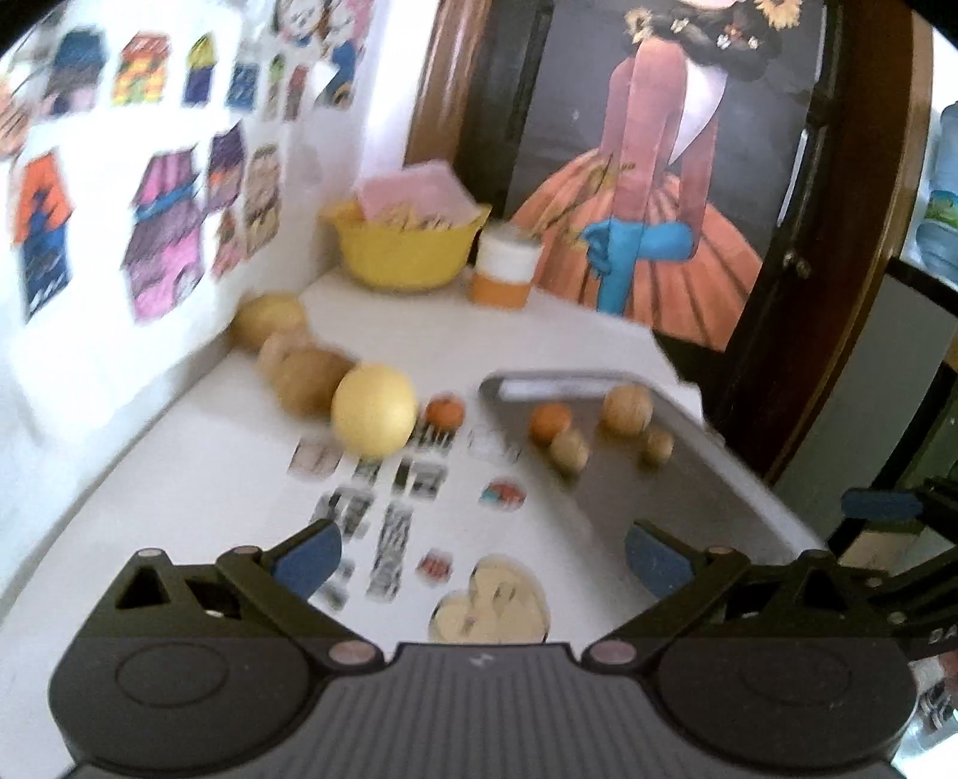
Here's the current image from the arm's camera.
> Based on real dimensions, which is larger, the large yellow fruit at [374, 404] or the white-orange cup?
white-orange cup
> To get to the grey metal tray at [703, 496] in this view, which way must the white-orange cup slide, left or right?
right
> Which direction, right or left, would a robot push the grey metal tray at [703, 496] to get it to the yellow bowl at [387, 258]?
left
